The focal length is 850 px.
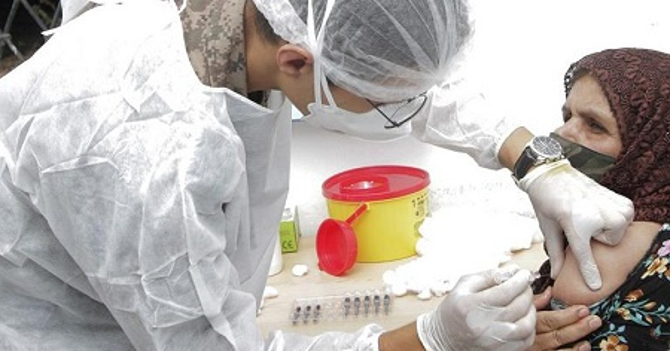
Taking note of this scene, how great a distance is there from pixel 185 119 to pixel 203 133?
3 centimetres

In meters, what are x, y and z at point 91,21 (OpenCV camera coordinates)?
(-0.36, -0.23, 1.26)

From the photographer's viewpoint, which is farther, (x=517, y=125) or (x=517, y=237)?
(x=517, y=237)

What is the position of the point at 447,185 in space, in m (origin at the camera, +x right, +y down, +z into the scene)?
(0.33, 0.03, 2.50)

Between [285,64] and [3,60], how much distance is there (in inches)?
91.1

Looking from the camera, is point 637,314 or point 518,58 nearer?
point 637,314

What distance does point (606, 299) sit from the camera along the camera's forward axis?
1.35 m

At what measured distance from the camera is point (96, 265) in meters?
1.18

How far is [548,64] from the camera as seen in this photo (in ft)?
7.58

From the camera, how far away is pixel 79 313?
4.33 ft

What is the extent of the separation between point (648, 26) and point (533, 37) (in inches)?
12.3

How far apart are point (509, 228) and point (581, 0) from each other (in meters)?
0.63

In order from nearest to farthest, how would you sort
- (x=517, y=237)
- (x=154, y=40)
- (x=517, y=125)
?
(x=154, y=40)
(x=517, y=125)
(x=517, y=237)

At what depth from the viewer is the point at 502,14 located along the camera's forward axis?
7.51 ft

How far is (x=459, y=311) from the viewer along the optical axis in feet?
4.07

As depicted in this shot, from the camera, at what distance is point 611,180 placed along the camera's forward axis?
4.62ft

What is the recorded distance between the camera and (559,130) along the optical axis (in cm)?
148

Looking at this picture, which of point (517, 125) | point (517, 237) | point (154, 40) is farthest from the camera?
point (517, 237)

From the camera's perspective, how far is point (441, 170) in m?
2.50

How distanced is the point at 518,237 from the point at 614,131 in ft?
2.70

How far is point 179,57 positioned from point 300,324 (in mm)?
973

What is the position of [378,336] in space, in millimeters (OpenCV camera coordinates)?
(70, 256, 1349)

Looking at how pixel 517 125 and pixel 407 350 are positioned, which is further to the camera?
pixel 517 125
